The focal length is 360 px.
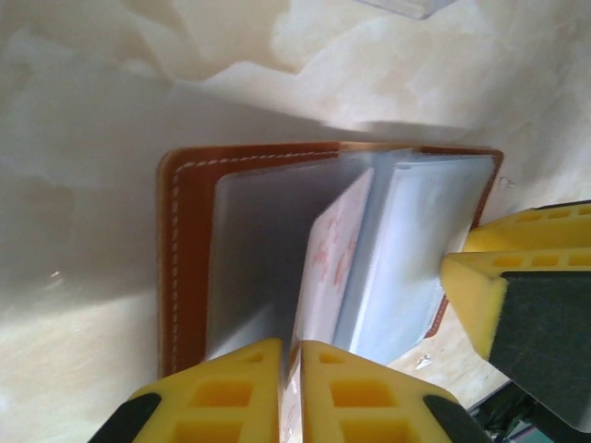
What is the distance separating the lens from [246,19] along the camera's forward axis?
3.40 inches

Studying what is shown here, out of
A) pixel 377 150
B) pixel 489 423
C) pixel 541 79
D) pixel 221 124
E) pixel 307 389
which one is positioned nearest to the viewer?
pixel 307 389

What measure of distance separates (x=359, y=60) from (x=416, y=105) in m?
0.032

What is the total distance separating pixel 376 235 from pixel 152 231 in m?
0.072

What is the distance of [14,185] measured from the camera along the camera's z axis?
76 mm

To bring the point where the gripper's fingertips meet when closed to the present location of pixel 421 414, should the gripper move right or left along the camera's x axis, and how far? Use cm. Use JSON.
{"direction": "right", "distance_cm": 2.1}

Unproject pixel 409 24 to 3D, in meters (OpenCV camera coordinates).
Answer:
(0.037, -0.062, 0.111)

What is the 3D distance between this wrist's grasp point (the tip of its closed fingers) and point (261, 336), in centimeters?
3.3

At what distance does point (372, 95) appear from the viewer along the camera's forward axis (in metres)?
0.115

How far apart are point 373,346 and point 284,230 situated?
0.248ft

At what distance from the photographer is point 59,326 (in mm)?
94

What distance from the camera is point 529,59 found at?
0.150 meters

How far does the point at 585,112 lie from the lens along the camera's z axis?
19.5 centimetres

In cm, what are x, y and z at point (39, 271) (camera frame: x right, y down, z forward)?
(-6.0, 1.1, 8.6)

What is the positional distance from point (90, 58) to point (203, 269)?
2.30 inches

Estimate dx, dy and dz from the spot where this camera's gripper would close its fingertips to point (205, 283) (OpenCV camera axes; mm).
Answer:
(-25, -17, 13)

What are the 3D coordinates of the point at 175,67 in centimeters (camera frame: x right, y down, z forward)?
(-2.6, -3.6, 8.3)

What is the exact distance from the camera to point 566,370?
4.54 inches

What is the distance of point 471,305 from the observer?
0.137 metres

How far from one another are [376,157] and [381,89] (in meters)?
0.022

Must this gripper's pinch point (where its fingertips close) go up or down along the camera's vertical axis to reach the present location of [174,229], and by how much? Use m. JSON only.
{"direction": "up", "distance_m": 0.033}

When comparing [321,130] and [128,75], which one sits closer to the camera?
[128,75]

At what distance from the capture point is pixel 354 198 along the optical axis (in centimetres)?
11.8

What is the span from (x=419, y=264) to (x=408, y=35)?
3.40 inches

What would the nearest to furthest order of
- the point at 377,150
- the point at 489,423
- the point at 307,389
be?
1. the point at 307,389
2. the point at 377,150
3. the point at 489,423

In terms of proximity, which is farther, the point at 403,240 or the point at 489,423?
the point at 489,423
